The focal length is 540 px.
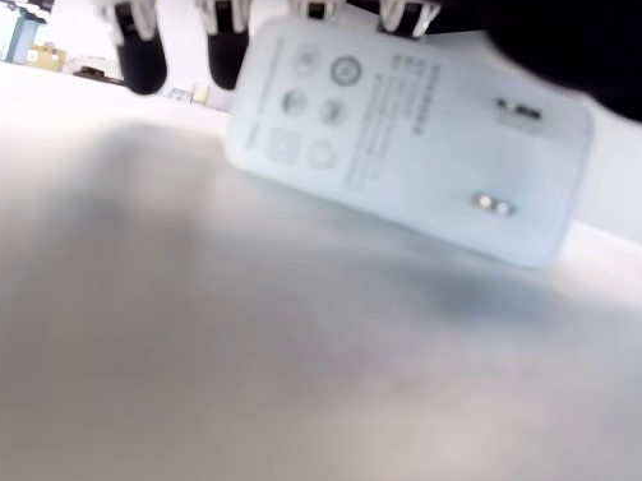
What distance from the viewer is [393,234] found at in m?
0.080

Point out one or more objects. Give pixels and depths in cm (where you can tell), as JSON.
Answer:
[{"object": "white charger", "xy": [406, 140], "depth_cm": 8.1}, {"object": "table", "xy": [146, 370]}]

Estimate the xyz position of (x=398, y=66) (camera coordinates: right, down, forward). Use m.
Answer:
(0.012, -0.027, 0.080)

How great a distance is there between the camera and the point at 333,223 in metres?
0.075

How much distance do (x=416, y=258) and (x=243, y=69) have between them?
46 millimetres

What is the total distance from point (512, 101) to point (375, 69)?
0.87 inches

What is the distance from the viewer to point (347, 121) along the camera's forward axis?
0.275ft

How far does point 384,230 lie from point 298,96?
1.05 inches

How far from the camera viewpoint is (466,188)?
0.079m

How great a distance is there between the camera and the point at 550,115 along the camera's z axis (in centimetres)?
7.3

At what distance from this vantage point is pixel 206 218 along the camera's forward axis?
0.062 m

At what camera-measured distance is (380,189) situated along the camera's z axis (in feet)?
0.275

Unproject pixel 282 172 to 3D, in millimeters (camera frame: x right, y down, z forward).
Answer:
(-6, -11, 89)

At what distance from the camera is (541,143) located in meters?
0.074
